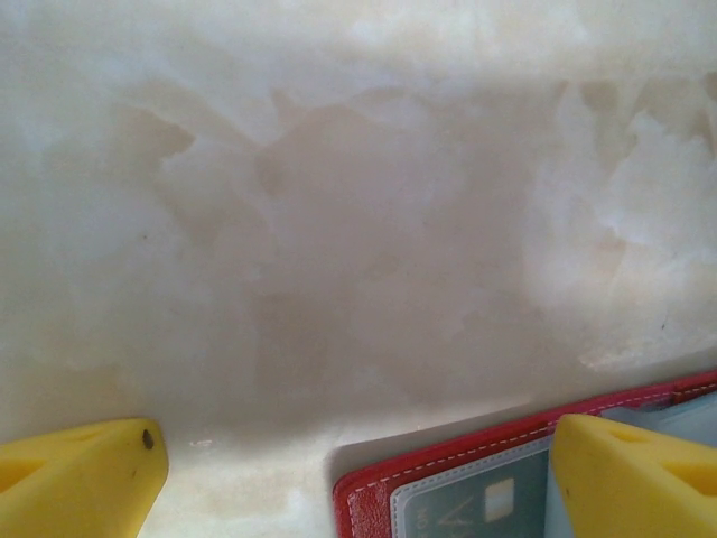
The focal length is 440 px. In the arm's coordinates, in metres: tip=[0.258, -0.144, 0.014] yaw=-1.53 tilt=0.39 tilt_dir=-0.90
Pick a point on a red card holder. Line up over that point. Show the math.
Red card holder: at (362, 493)
Where the gripper would land: (343, 413)
Error right in the picture ≈ 0.003 m
Error up in the picture ≈ -0.020 m
Picture right, in the arm's axes = (cos(yaw), sin(yaw)) = (cos(-1.53), sin(-1.53)) = (0.041, -0.999)
Picture up, in the arm's axes = (-sin(yaw), cos(yaw)) = (0.999, 0.041)
Move = error right × picture right + error up × picture up = 0.003 × (0.041, -0.999) + (-0.020) × (0.999, 0.041) = (-0.020, -0.004) m
New position = tip + move = (0.258, -0.144) + (-0.020, -0.004) = (0.238, -0.148) m
Distance to move = √((-0.020)² + (-0.004)²) = 0.02040 m
Lined up already (within 0.02 m)? 0.02040 ≥ 0.02, so no
